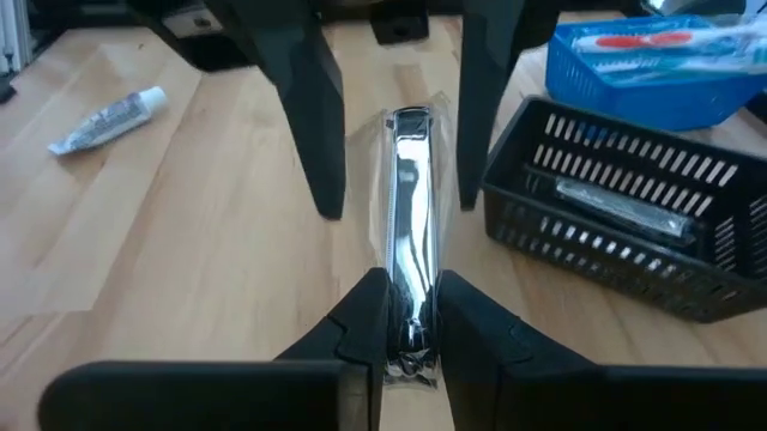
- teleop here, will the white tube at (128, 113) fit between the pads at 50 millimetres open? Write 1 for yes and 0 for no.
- 1
